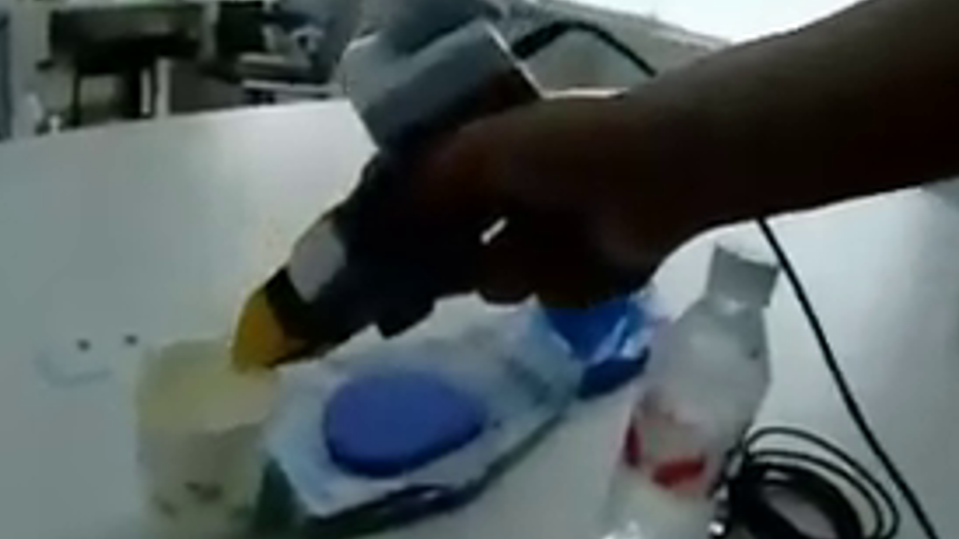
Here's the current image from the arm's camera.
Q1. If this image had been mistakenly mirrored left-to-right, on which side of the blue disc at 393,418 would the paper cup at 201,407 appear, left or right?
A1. right

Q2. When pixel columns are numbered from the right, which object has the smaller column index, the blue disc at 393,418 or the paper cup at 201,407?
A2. the blue disc

